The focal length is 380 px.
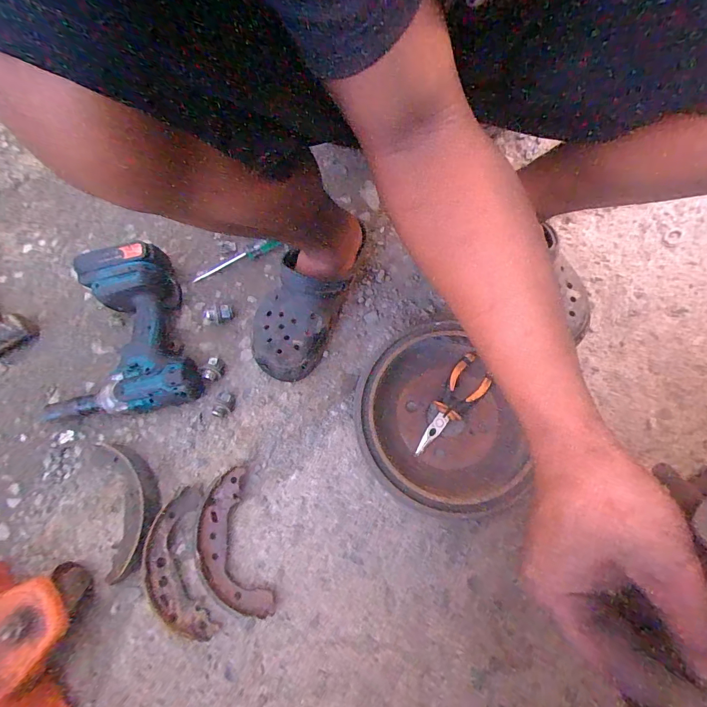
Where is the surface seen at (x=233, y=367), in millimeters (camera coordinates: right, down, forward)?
(-176, 21, 555)

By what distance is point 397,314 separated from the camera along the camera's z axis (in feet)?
1.901

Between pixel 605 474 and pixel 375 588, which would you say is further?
pixel 375 588

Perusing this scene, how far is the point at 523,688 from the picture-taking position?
0.438 m

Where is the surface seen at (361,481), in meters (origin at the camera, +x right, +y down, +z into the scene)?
(0.010, 0.167, 0.496)

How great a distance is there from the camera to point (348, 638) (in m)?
0.452

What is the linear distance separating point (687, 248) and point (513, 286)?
1.795 feet

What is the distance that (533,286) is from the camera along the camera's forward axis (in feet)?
0.757

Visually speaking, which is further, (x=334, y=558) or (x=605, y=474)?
(x=334, y=558)

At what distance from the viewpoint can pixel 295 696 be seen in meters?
0.434

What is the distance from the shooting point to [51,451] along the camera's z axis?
1.703 feet

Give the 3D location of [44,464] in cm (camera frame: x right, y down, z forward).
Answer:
(-41.9, 15.0, 51.4)

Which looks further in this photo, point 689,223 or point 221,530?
point 689,223

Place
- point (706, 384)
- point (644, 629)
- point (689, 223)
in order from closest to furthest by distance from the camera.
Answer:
point (644, 629)
point (706, 384)
point (689, 223)

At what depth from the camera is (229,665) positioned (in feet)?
1.451

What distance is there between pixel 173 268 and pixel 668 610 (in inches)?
25.31

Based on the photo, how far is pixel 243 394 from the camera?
1.785 feet

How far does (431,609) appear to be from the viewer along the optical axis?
461 mm

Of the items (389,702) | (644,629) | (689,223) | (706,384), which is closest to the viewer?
(644,629)

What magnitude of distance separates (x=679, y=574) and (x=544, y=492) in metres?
0.057

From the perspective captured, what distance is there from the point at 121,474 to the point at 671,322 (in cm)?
79.7

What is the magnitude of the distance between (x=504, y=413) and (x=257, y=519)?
34.9cm

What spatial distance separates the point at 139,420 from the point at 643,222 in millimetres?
813
